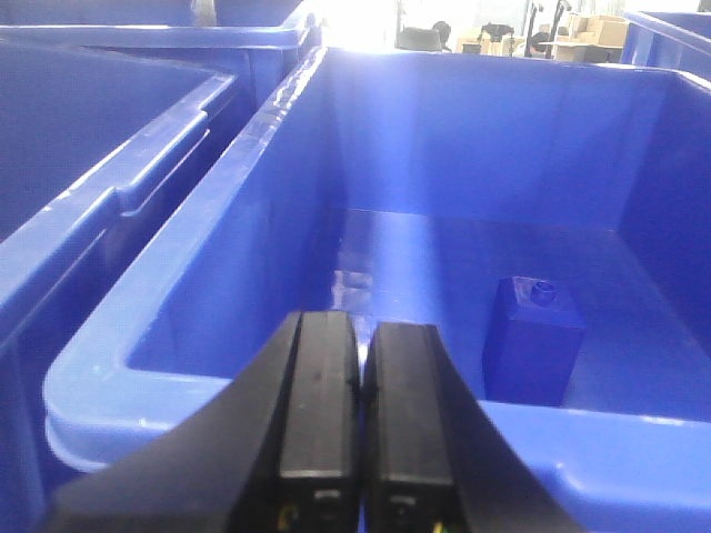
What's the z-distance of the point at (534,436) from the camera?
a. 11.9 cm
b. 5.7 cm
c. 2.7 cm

a

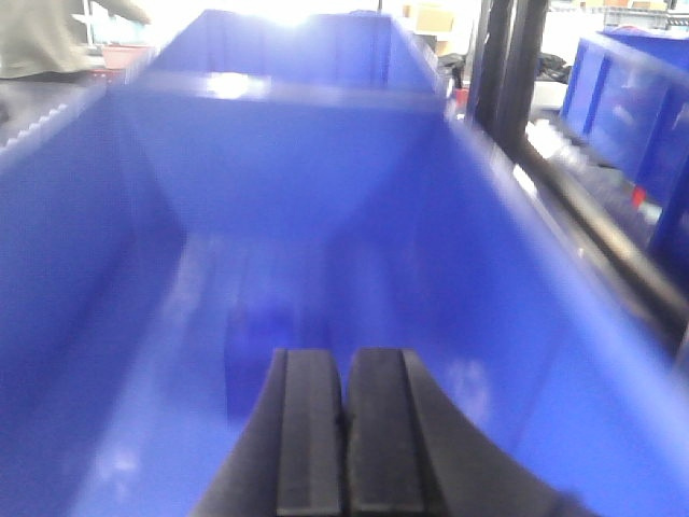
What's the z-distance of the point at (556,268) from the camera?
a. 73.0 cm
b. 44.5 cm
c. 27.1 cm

c

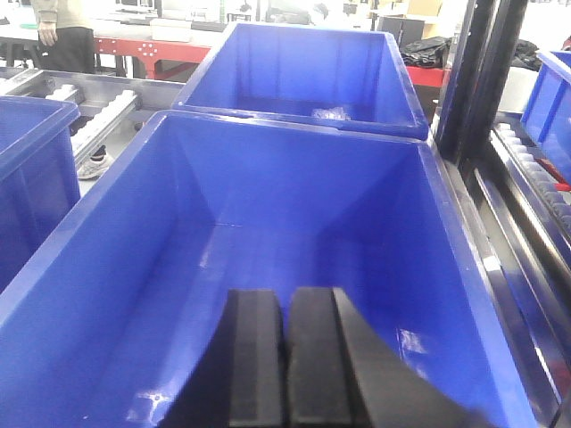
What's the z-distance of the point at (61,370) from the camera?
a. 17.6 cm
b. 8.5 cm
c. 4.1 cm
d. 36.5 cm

d

